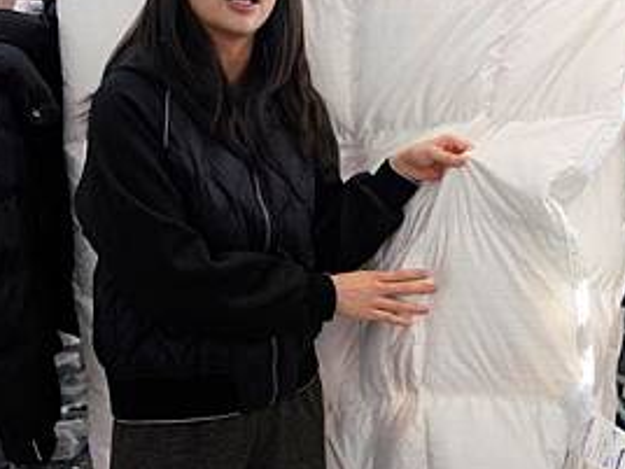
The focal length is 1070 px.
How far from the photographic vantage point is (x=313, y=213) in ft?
4.49

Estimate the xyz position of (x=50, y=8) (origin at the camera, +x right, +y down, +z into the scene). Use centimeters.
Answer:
(-39, -34, 163)

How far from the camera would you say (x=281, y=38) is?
1321 millimetres

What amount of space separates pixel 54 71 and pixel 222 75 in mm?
397

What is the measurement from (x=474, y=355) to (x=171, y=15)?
58cm

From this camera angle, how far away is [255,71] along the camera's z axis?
52.7 inches

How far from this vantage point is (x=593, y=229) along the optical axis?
137cm

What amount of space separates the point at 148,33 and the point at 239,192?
217mm

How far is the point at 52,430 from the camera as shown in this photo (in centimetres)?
156

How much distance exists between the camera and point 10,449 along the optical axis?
1545mm

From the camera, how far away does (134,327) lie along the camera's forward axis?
1.28 meters

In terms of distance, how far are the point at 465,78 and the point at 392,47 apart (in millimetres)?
108

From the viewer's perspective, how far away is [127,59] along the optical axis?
4.19 feet

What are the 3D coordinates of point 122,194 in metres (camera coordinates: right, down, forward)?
(-0.21, -0.05, 1.21)

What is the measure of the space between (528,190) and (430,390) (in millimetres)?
313

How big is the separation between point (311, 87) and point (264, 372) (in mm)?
366

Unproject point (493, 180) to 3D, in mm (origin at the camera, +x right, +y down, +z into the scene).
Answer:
(230, -68, 1342)

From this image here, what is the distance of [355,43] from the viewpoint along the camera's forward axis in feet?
4.73
